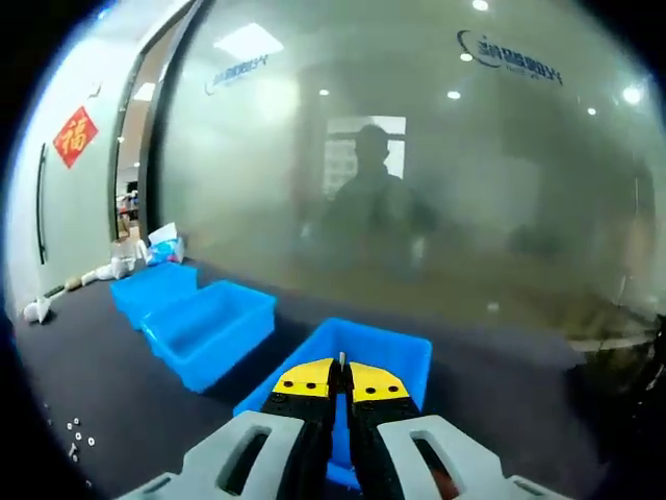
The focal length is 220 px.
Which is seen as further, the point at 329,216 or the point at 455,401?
the point at 329,216

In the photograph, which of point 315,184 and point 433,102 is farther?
point 315,184

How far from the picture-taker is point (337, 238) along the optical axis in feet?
1.286

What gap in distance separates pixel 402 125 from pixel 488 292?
12.51 inches

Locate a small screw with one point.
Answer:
[341,359]

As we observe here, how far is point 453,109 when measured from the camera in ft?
0.872

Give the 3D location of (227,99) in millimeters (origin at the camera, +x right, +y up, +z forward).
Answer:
(-292, 397, 391)

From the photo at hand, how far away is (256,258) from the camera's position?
0.470 m

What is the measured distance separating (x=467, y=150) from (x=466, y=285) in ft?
0.740

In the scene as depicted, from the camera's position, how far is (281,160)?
0.388 metres

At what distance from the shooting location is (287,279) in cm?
45.5

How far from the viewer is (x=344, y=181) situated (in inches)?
14.20

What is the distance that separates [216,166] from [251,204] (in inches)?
6.28

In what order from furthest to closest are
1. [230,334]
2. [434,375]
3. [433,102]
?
[433,102] > [434,375] > [230,334]

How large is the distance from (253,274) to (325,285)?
18.5cm

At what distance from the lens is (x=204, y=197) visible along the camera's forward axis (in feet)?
1.593

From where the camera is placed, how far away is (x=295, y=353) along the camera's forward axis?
0.191 m

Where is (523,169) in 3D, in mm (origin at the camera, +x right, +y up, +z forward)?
(295, 144, 249)
